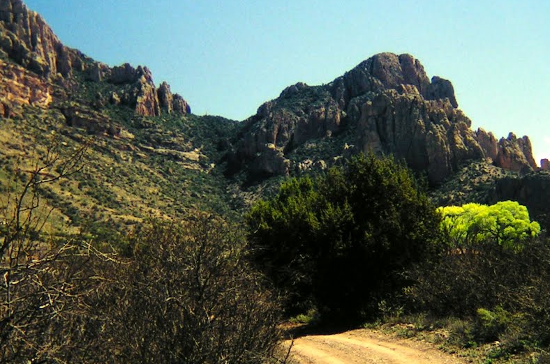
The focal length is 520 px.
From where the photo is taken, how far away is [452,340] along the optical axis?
1513cm

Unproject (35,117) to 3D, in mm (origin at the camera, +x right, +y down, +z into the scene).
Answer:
(-33556, -8998, 73868)

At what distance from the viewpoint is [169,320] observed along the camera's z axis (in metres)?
9.43

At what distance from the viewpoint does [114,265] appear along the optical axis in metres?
10.7

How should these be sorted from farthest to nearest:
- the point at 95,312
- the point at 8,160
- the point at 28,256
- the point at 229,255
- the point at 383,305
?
1. the point at 8,160
2. the point at 383,305
3. the point at 229,255
4. the point at 95,312
5. the point at 28,256

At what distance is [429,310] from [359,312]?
3948 mm

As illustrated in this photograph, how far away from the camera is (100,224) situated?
143 ft

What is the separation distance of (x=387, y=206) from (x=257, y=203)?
39.3ft

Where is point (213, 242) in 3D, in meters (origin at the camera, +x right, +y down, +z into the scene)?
(-1.38, 1.37, 11.75)

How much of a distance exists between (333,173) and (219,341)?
62.9ft

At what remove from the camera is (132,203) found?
6178 cm

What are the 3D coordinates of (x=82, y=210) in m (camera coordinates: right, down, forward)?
(-19.38, 2.95, 52.81)

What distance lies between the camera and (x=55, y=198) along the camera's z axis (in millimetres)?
50446

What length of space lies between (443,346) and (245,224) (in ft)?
65.5

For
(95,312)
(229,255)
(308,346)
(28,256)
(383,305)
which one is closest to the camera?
(28,256)

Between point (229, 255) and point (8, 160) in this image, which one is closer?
point (229, 255)

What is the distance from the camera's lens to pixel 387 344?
17.0 meters

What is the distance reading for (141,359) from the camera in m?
9.20

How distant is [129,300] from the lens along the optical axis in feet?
33.3

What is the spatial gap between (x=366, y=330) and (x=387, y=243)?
4042 millimetres

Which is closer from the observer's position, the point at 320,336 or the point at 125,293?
the point at 125,293

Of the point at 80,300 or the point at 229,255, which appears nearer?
the point at 80,300

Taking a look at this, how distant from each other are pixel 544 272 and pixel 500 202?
126 feet
